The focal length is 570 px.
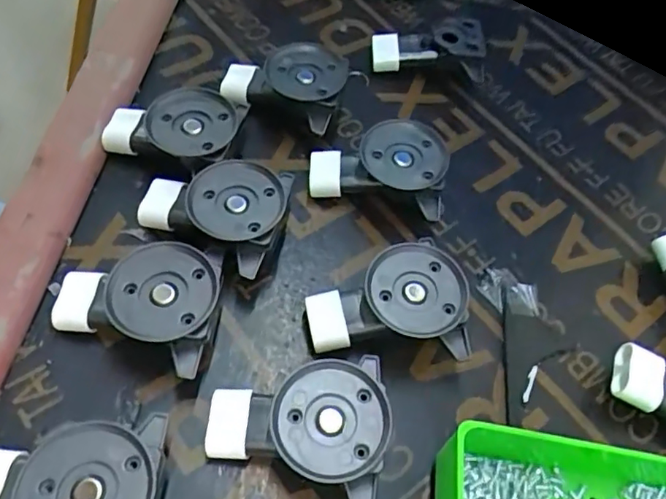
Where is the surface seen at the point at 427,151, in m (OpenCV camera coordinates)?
(0.047, -0.049, 0.282)

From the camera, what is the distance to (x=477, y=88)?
0.34m

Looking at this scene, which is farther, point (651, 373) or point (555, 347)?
point (555, 347)

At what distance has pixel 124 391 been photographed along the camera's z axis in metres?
0.23

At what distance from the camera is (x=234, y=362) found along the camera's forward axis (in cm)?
24.0

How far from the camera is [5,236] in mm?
244

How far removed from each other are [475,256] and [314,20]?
0.22 meters

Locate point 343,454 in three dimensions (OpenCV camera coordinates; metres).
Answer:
(0.004, 0.072, 0.200)

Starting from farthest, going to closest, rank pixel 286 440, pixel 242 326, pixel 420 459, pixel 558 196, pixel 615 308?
1. pixel 558 196
2. pixel 615 308
3. pixel 242 326
4. pixel 420 459
5. pixel 286 440

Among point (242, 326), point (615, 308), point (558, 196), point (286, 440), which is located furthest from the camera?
point (558, 196)

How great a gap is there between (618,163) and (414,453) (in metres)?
0.22

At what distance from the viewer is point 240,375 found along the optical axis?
236 mm

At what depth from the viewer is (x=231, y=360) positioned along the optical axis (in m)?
0.24

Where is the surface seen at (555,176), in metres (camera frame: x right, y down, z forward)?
(0.126, -0.042, 0.324)

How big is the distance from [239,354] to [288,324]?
0.03 m

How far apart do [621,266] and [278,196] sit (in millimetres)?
181

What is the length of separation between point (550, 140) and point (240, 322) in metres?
0.21

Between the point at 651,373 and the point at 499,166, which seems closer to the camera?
the point at 651,373

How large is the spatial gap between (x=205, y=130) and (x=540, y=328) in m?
0.18

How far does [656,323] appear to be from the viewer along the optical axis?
0.910 ft

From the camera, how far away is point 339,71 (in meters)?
0.31

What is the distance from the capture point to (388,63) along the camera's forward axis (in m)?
0.35
